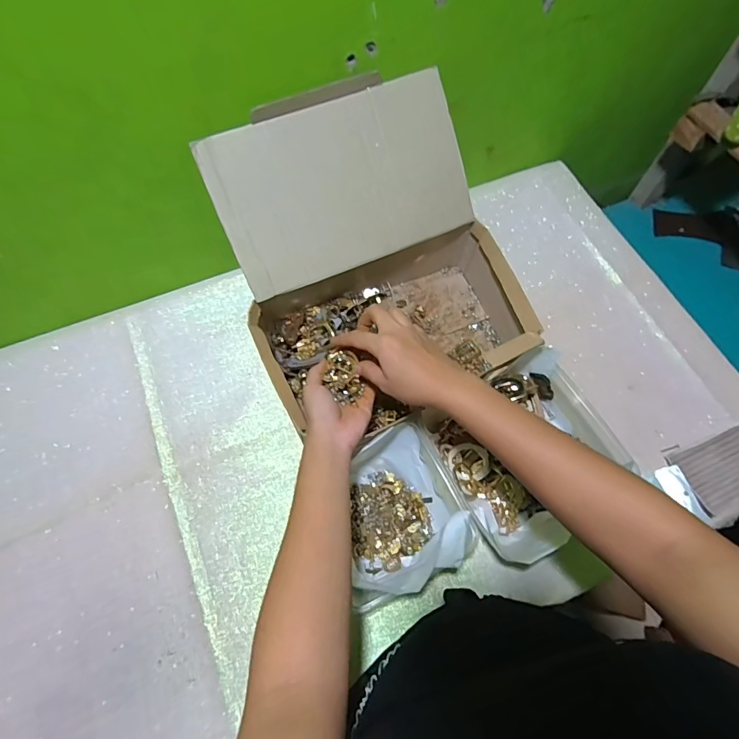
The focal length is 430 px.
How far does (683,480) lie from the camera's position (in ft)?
1.79

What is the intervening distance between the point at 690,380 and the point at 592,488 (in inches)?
15.79

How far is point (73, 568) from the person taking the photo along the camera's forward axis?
1.741 feet

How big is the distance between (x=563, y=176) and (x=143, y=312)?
2.400 feet

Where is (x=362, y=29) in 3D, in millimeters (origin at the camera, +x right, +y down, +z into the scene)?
(-7, -370, 472)

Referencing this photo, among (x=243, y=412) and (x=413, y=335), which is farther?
(x=243, y=412)

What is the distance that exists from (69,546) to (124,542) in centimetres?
7.0

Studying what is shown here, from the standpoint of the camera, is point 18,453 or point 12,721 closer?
point 12,721

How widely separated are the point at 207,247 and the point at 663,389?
26.25 inches

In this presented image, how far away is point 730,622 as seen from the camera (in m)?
0.24

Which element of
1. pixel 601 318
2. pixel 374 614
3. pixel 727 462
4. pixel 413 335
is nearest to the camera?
pixel 413 335

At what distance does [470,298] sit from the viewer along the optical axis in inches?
26.15

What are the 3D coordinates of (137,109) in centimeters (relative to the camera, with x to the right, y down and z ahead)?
(-24.6, -27.6, 46.2)

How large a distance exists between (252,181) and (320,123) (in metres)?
0.11

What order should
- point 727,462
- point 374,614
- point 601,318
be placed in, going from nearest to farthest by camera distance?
point 374,614 → point 727,462 → point 601,318

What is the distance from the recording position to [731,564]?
0.27 metres

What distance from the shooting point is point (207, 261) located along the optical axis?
61.8 cm

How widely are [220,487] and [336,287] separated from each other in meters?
0.31

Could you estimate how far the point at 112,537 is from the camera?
545 mm

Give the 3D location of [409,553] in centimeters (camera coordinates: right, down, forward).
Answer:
(4.7, 21.9, 51.5)

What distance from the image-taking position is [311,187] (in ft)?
1.81

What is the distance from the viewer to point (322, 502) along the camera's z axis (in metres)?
0.39
